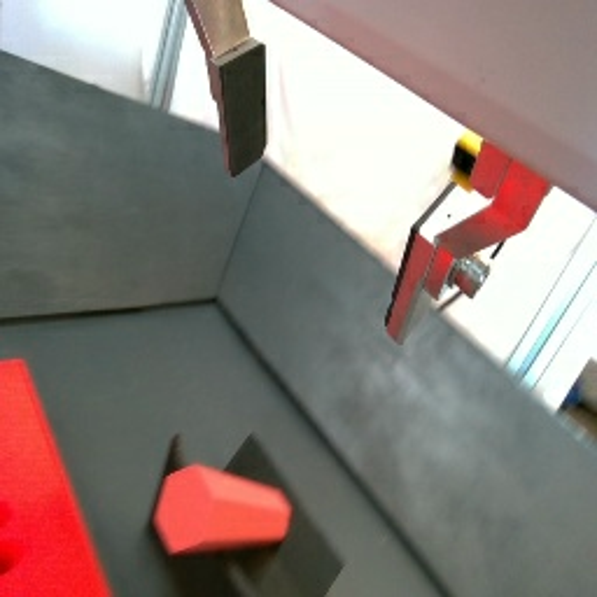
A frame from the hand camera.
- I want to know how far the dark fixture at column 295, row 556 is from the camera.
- 0.305 m
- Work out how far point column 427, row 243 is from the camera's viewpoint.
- 0.107 m
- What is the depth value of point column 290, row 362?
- 0.492 m
